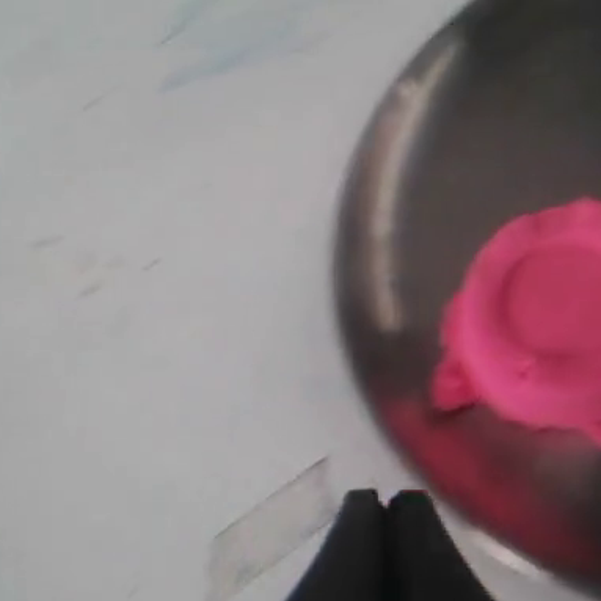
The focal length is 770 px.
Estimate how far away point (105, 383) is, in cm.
30.6
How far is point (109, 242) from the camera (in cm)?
33.9
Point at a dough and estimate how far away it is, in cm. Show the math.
Location: (564, 313)
Endpoints: (535, 428), (586, 200)
Size in the image = √((586 - 535)² + (428 - 200)²) = 234 px
Actual size ≈ 7.2 cm
Distance from the camera = focal length · actual size / size in the image = 770 · 7.2 / 234 = 23.7 cm
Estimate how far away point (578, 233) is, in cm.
23.2
